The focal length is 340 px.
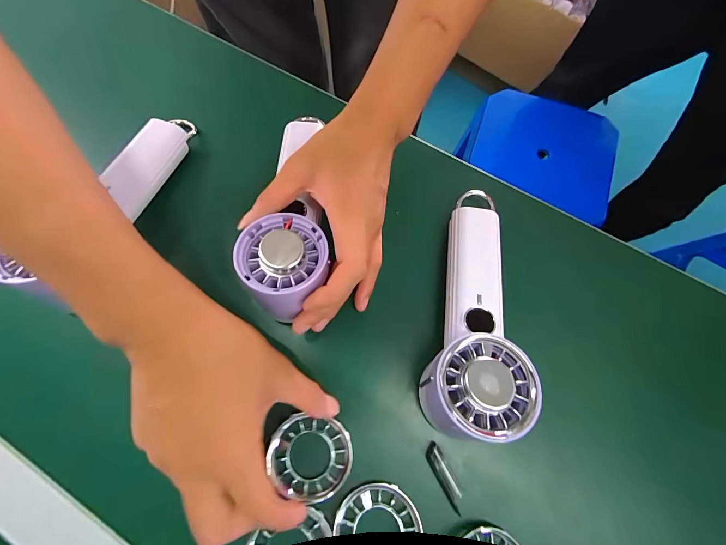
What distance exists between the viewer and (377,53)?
0.863 ft

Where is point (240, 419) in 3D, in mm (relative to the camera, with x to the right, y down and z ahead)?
(-68, 81, 186)

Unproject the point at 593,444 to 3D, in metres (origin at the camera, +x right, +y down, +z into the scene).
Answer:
(0.338, 0.253, 0.494)

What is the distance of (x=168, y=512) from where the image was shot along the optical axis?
0.300m

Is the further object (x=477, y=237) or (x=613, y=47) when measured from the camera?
(x=613, y=47)

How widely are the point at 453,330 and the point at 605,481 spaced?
1.363 ft

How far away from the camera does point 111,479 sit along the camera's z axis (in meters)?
0.286

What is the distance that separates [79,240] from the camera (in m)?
0.171

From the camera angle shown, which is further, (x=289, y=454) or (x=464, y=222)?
(x=464, y=222)

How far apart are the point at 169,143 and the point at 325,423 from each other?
27.6 centimetres

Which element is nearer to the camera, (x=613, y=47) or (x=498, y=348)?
(x=498, y=348)

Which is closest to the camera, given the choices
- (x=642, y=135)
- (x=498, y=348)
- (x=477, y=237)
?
(x=498, y=348)

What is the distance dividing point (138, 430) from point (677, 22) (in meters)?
0.844

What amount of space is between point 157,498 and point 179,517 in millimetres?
26

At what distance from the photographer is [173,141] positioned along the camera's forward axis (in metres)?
0.303

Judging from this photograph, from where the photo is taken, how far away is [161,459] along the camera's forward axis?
0.604 ft

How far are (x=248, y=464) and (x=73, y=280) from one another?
130 mm

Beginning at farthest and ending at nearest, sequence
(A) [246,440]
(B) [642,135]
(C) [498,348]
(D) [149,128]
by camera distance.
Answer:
(B) [642,135] → (D) [149,128] → (C) [498,348] → (A) [246,440]

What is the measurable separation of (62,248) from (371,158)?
19.2cm

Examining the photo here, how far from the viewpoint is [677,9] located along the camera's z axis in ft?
1.679

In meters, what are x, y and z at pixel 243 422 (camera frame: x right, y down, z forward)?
(-0.066, 0.083, 0.187)

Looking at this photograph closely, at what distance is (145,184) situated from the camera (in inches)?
11.30

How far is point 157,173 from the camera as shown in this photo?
294 millimetres
